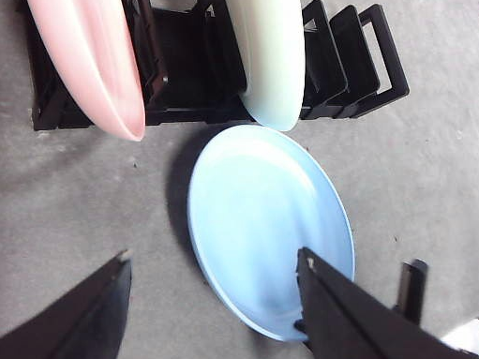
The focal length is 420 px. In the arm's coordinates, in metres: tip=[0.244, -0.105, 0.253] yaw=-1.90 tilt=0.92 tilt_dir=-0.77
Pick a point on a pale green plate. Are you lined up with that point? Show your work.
Pale green plate: pixel (264, 24)
Going straight down, the gripper lands at: (58, 325)
Gap right in the picture ≈ 0.076 m
Gap up in the picture ≈ 0.182 m
Picture right, in the arm's axes = (cos(yaw), sin(yaw)) = (cos(-1.90), sin(-1.90)) = (-0.323, -0.946)
Picture up, in the arm's axes = (-sin(yaw), cos(yaw)) = (0.946, -0.323)
Move = gap right × picture right + gap up × picture up = 0.076 × (-0.323, -0.946) + 0.182 × (0.946, -0.323) = (0.148, -0.131) m
Goal = tip + move = (0.244, -0.105) + (0.148, -0.131) = (0.392, -0.236) m
Length of the move = √(0.148² + (-0.131)²) = 0.198 m
Lined up (within 0.02 m)? 0.198 ≥ 0.02, so no
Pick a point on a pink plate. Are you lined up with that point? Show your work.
Pink plate: pixel (78, 29)
Going straight down, the gripper lands at: (58, 325)
Gap right in the picture ≈ -0.040 m (measured in the arm's xy plane; from this camera angle, the point appears right of the landing spot)
Gap up in the picture ≈ 0.125 m
Picture right, in the arm's axes = (cos(yaw), sin(yaw)) = (cos(-1.90), sin(-1.90)) = (-0.323, -0.946)
Picture up, in the arm's axes = (-sin(yaw), cos(yaw)) = (0.946, -0.323)
Move = gap right × picture right + gap up × picture up = -0.040 × (-0.323, -0.946) + 0.125 × (0.946, -0.323) = (0.131, -0.003) m
Goal = tip + move = (0.244, -0.105) + (0.131, -0.003) = (0.375, -0.108) m
Length of the move = √(0.131² + (-0.003)²) = 0.131 m
Lined up (within 0.02 m)? 0.131 ≥ 0.02, so no
